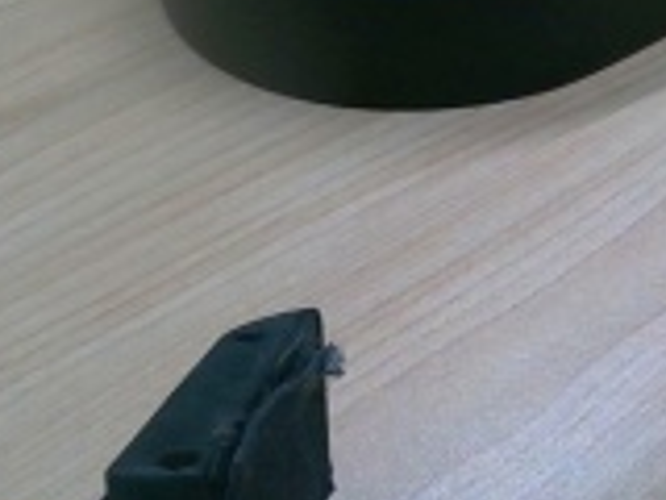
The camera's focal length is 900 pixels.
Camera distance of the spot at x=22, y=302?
The spot at x=22, y=302 appears at a camera distance of 18.8 cm.
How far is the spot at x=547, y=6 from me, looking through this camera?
The range from the camera to the spot at x=547, y=6 is 20.3 cm.
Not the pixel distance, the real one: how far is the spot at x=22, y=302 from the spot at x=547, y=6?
The estimated distance from the spot at x=547, y=6 to the spot at x=22, y=302 is 12.7 cm.
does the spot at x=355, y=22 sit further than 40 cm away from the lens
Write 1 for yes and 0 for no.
0
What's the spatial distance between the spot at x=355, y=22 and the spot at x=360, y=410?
The spot at x=355, y=22 and the spot at x=360, y=410 are 9.0 cm apart.
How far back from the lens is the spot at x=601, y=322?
Relative to the camera, the spot at x=601, y=322 sits at a depth of 16.5 cm.
